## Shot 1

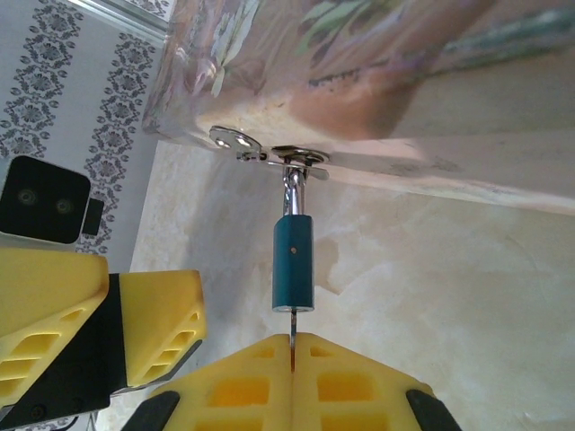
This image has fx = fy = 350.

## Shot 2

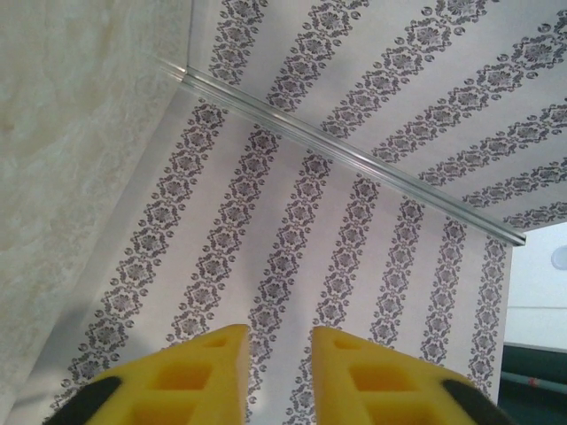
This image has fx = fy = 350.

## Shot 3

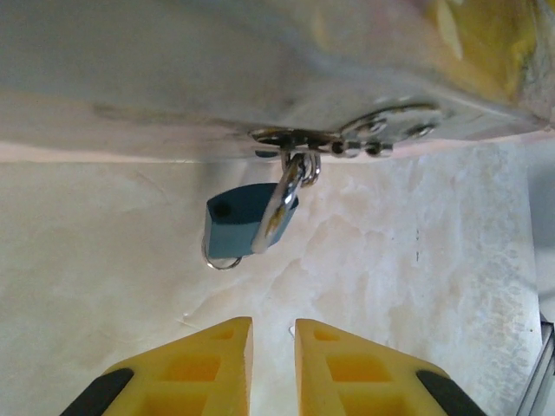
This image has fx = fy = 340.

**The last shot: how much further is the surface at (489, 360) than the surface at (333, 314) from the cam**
It's 147 mm farther away.

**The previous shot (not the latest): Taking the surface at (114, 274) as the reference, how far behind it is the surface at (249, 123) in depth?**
Close to 148 mm.

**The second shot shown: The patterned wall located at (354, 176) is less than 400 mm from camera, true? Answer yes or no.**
No

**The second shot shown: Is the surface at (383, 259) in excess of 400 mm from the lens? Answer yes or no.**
Yes

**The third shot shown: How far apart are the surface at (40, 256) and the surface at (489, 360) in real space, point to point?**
Close to 363 mm.

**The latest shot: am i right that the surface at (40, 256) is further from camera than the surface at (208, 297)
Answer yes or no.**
No

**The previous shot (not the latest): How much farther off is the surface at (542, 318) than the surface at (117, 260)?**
Something like 880 mm.

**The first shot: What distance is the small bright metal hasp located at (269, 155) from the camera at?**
I'd say 100 mm.

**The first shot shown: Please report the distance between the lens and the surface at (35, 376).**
It's roughly 123 mm from the lens.

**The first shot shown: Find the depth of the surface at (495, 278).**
It's roughly 105 mm from the lens.

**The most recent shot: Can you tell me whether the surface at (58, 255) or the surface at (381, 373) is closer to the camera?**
The surface at (381, 373) is nearer.

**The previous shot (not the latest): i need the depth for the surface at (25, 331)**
Maybe 421 mm.

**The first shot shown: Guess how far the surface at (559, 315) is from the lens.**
The surface at (559, 315) sits about 90 mm away.

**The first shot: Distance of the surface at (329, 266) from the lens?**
The surface at (329, 266) sits about 169 mm away.

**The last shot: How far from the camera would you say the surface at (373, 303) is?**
Approximately 185 mm.

